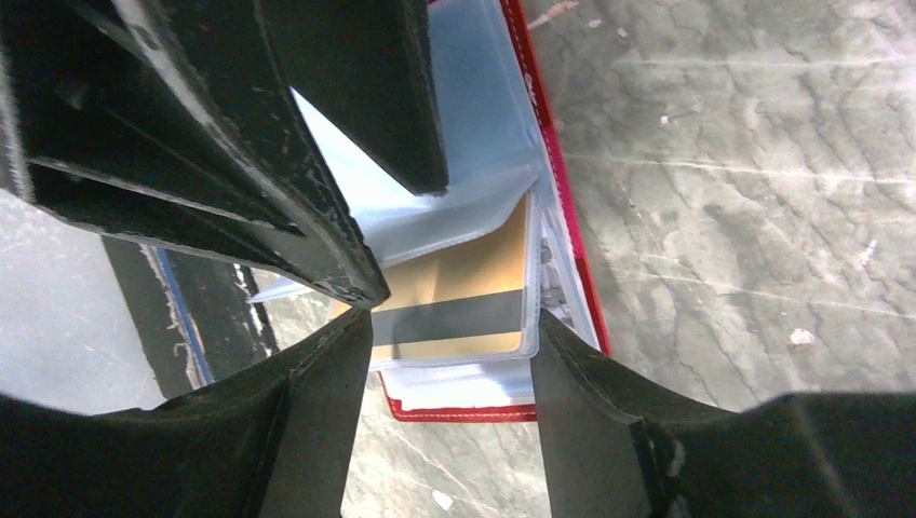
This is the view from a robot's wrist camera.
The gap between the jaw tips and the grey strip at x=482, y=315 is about 1.5 centimeters.
